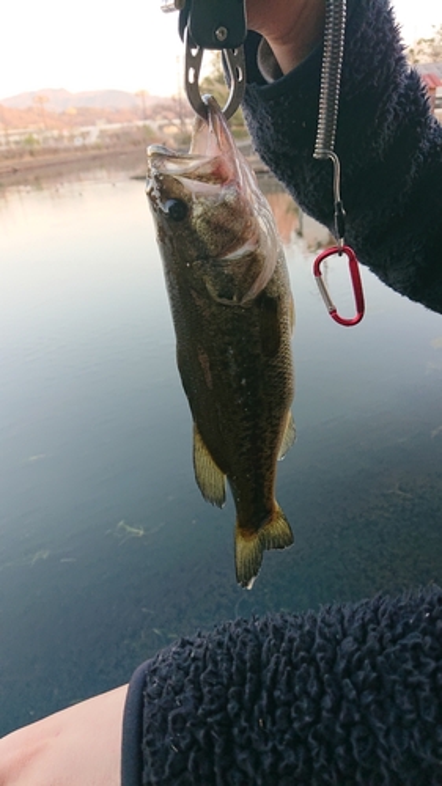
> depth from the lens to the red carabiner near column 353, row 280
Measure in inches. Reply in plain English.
Approximately 17 inches.
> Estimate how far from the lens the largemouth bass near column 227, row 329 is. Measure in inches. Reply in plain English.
Somewhere near 17 inches.
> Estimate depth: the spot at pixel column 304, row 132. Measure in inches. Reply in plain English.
Approximately 18 inches.
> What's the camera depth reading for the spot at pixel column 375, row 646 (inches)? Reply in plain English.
Looks like 13 inches.
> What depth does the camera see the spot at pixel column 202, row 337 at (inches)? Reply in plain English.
It's about 17 inches away.
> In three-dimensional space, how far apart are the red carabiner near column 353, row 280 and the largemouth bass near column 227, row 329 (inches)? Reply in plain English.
Straight line: 3 inches.
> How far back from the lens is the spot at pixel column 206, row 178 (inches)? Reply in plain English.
I'd say 16 inches.
